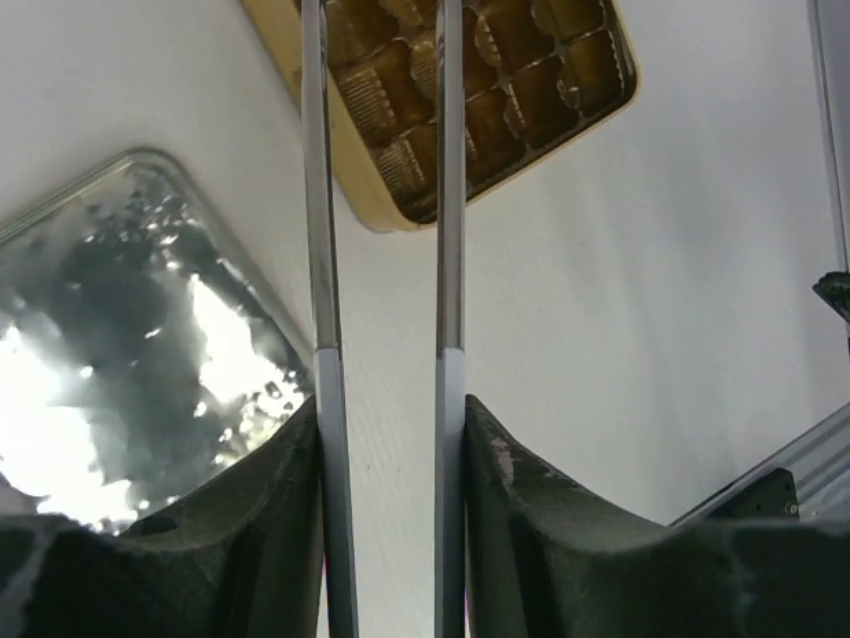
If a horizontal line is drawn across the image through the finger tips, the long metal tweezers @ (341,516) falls below it.
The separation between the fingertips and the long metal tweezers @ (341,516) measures 1.4 inches.
